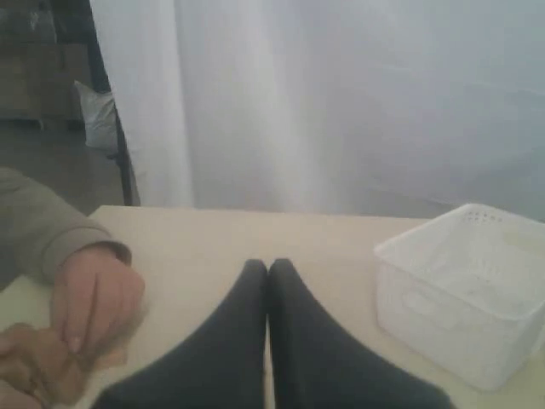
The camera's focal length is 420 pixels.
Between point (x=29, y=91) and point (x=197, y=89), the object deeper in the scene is point (x=29, y=91).
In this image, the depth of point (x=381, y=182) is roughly 959 millimetres.
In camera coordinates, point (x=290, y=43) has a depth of 862 millimetres.
